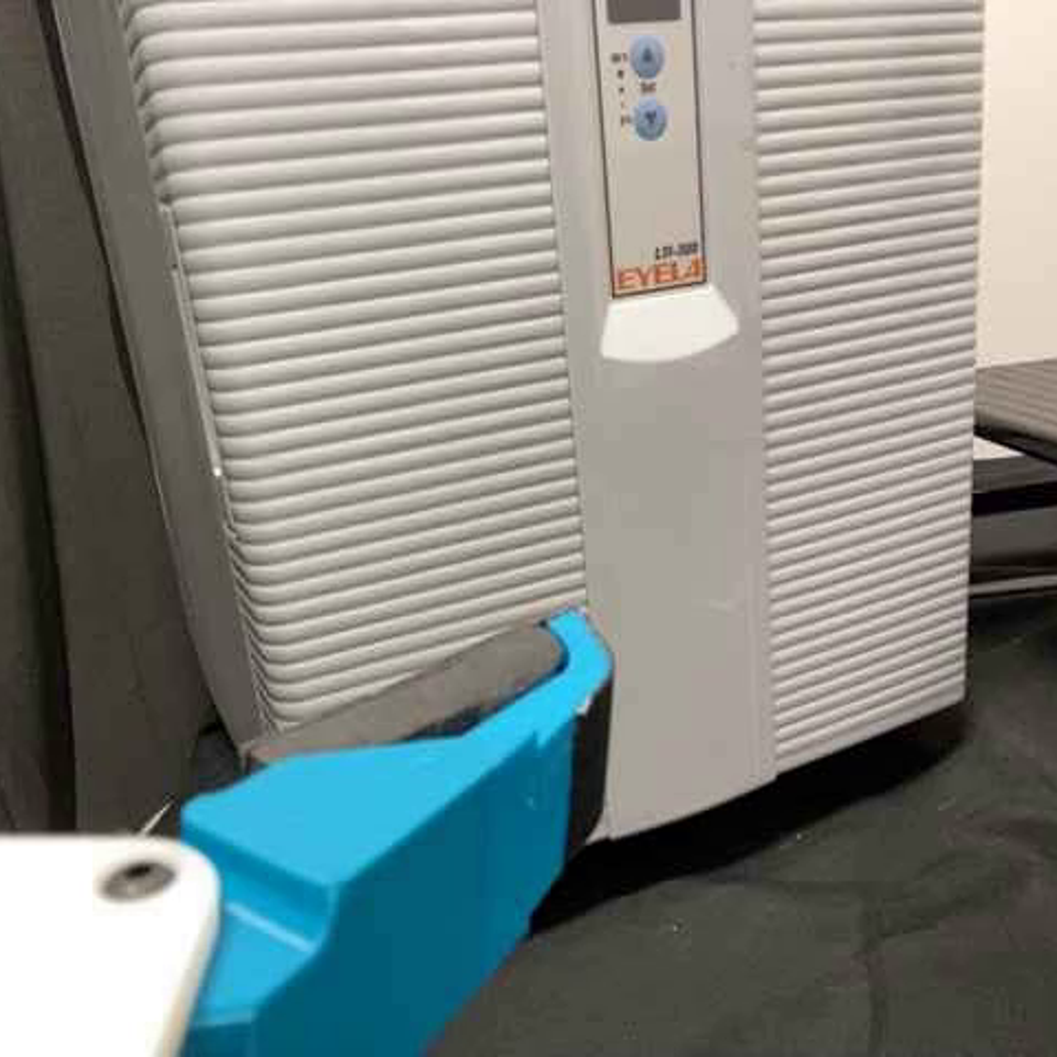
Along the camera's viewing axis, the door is 305 mm out.
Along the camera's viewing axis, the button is 320 mm out.
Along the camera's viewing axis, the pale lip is 336 mm out.
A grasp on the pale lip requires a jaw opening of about 21 mm.
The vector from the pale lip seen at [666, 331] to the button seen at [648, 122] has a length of 67 mm.
